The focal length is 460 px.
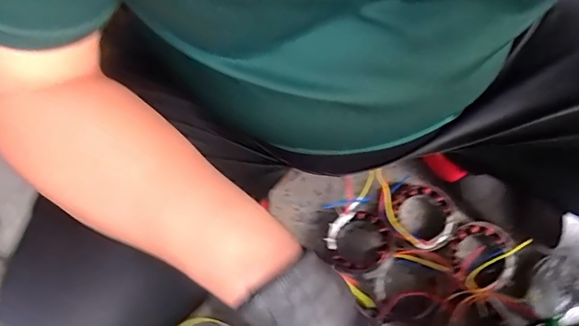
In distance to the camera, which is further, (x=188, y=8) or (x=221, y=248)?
(x=221, y=248)

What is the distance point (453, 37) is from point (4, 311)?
388 mm

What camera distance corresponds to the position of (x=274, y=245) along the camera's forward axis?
0.32m

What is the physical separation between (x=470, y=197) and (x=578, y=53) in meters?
0.41

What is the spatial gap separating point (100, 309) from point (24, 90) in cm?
16.7

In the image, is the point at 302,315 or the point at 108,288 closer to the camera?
the point at 302,315

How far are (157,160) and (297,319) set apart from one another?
6.06 inches

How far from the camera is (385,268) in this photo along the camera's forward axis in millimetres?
775

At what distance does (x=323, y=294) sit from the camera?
30.6 centimetres

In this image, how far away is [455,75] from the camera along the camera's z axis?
1.211 ft

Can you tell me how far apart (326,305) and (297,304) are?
2.0 cm

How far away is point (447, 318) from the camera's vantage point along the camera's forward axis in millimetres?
765

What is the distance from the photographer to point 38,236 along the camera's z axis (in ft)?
1.23

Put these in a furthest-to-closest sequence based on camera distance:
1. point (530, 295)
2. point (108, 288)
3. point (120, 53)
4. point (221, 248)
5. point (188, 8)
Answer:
point (530, 295)
point (120, 53)
point (108, 288)
point (221, 248)
point (188, 8)

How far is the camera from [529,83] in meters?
0.46

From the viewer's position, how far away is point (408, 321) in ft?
2.51

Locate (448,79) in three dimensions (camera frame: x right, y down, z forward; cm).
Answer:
(12.8, -6.6, 36.9)

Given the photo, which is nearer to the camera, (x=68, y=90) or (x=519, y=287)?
(x=68, y=90)

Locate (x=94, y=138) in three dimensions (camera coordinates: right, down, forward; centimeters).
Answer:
(-13.8, -1.7, 32.8)

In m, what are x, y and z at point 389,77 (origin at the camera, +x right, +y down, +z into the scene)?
(0.076, -0.064, 0.348)

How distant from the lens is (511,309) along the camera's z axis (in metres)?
0.80

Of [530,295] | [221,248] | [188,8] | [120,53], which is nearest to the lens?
[188,8]

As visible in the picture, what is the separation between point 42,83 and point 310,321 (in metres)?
0.24
